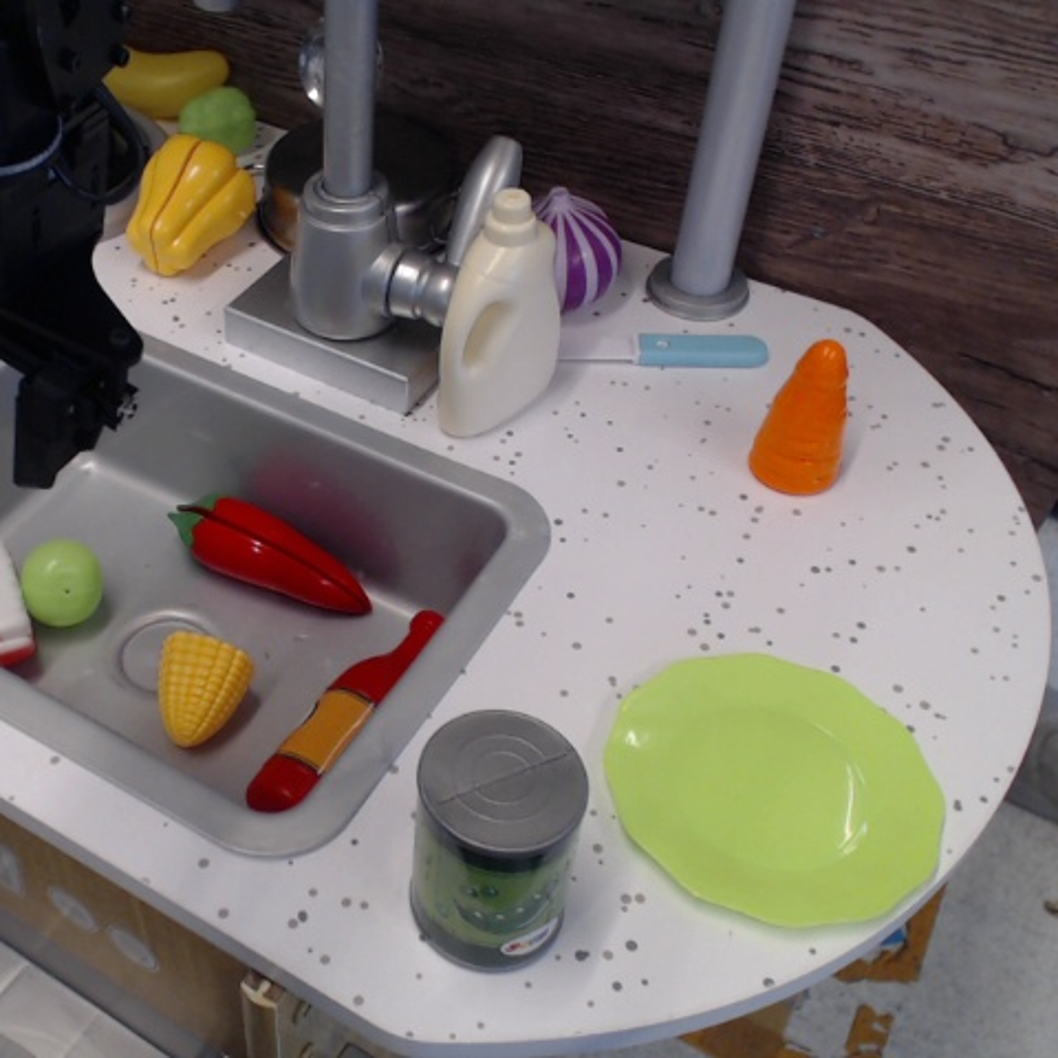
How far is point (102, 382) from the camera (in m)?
0.365
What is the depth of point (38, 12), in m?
0.290
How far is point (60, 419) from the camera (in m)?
0.365
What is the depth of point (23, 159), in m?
0.320
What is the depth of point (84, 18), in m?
0.311
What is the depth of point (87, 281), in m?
0.363
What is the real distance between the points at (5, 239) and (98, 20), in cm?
5.9
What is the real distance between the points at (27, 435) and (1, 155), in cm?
8.5
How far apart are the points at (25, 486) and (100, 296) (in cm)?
6.8
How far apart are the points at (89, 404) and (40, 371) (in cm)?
1.6
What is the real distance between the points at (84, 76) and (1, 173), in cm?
3.1
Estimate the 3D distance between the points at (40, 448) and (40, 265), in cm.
5.1
